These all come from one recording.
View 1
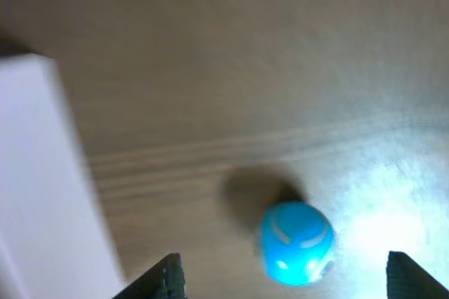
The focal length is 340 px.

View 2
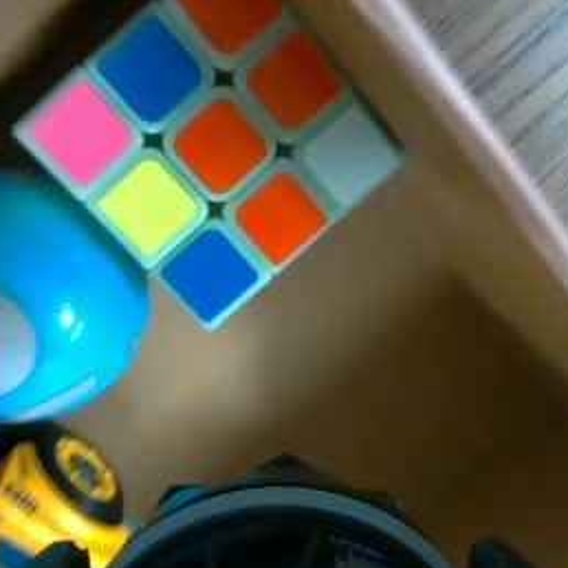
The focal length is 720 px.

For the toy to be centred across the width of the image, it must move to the right.
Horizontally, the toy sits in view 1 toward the right.
